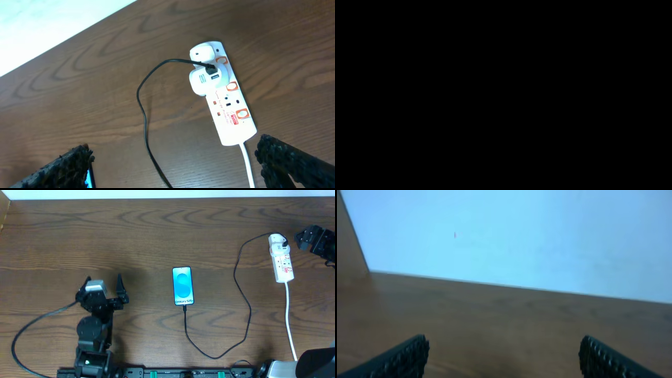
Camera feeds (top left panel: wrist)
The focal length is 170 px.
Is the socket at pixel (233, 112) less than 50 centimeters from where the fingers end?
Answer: yes
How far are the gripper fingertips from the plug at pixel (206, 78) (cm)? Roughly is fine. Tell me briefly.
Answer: approx 23 centimeters
